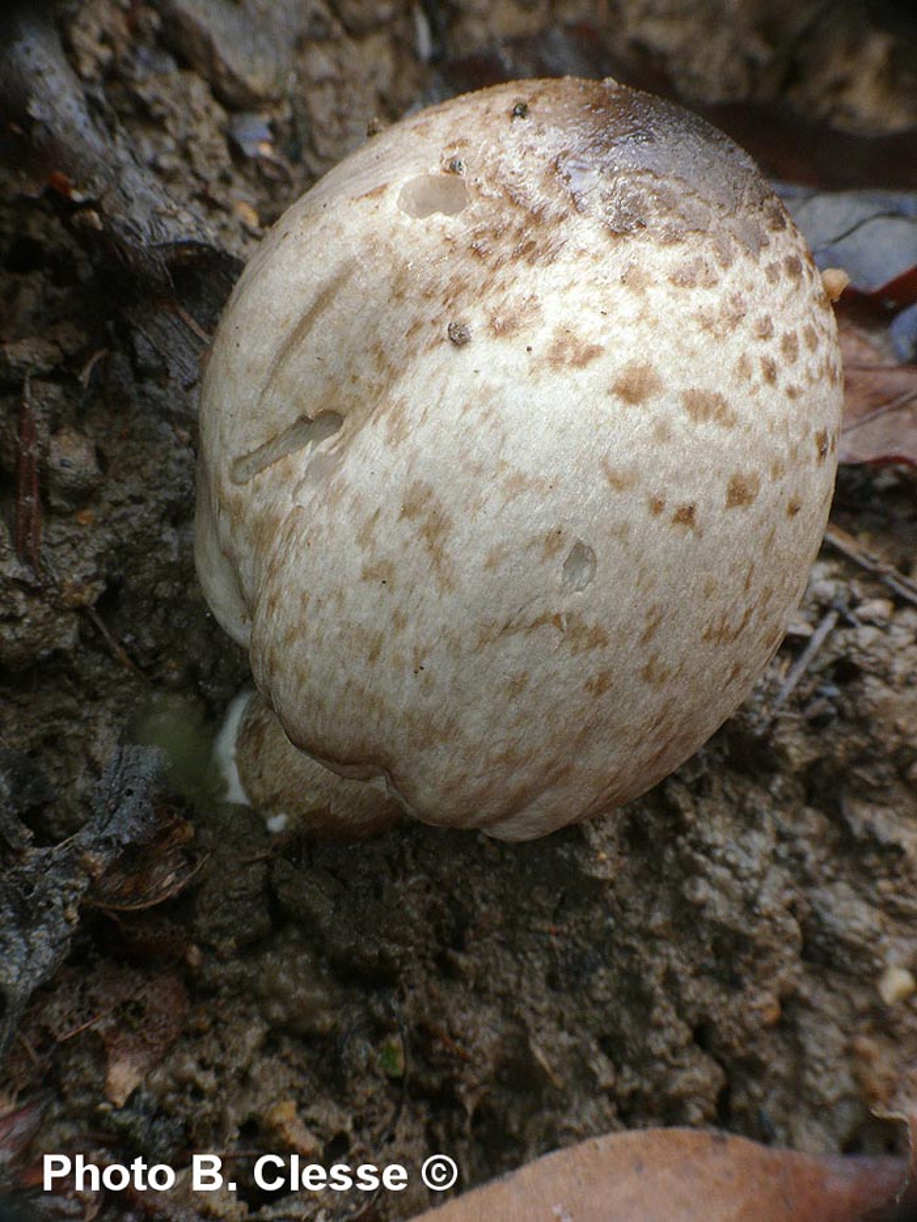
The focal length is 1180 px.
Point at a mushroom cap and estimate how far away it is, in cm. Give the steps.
Position in the image: (522, 451)
Endpoints: (422, 817), (616, 84)
Size in pixels = √((616 - 422)² + (817 - 84)²) = 758 px
Actual size ≈ 4.6 cm
Distance = focal length × actual size / size in pixels = 1180 × 4.6 / 758 = 7.2 cm
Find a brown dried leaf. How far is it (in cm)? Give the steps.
Position in the image: (142, 1034)
Endpoints: (106, 1098), (176, 973)
Size in pixels = √((176 - 106)² + (1098 - 973)²) = 143 px
Actual size ≈ 1.1 cm
Distance = focal length × actual size / size in pixels = 1180 × 1.1 / 143 = 9.1 cm
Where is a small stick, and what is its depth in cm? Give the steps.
Position in the image: (26, 487)
Endpoints: (26, 377), (37, 574)
Size in pixels = √((37 - 26)² + (574 - 377)²) = 197 px
Actual size ≈ 1.6 cm
Distance = focal length × actual size / size in pixels = 1180 × 1.6 / 197 = 9.6 cm
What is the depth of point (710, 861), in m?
0.096
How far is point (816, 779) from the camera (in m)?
0.099
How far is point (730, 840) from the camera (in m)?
0.097
